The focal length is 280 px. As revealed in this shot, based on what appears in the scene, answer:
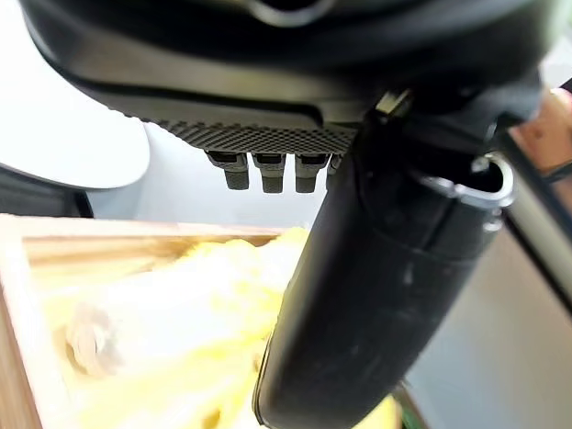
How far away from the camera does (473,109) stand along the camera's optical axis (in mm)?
45

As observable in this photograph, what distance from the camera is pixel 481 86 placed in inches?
1.73

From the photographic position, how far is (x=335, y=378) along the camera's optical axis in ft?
0.212

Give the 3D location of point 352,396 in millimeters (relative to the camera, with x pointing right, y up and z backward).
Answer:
(17, -46, -67)

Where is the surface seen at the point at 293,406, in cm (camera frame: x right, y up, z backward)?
(0.2, -5.2, -7.3)

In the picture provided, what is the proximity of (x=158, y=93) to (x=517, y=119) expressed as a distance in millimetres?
64

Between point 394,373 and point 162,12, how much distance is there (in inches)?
3.13

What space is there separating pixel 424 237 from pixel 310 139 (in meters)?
0.040

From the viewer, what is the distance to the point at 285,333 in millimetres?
69

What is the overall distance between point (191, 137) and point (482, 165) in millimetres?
73

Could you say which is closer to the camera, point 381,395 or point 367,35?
point 367,35

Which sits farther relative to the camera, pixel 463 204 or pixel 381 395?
pixel 381 395

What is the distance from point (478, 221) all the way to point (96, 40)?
6.6 centimetres

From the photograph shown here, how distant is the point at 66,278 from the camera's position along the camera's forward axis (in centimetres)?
20.2

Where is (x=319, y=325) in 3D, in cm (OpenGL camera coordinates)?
(0.7, -2.4, -5.9)

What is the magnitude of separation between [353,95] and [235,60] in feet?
0.066

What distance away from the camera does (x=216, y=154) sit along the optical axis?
0.118m

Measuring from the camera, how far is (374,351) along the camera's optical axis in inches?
2.30

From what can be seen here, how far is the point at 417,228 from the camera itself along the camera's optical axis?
4.6 cm

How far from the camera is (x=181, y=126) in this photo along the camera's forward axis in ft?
0.229
